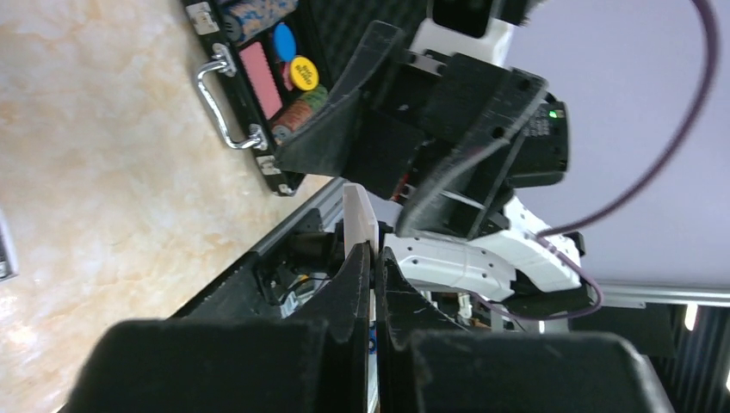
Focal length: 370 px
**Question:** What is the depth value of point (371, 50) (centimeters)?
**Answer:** 22.6 cm

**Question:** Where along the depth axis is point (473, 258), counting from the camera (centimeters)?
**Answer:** 51.2 cm

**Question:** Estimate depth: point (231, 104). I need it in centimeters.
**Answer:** 44.9 cm

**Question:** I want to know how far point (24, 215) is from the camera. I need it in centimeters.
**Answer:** 25.4 cm

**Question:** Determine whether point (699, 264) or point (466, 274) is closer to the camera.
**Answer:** point (466, 274)

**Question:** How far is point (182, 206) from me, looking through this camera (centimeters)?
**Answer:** 38.4 cm

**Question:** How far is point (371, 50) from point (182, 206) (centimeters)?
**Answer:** 26.9 cm

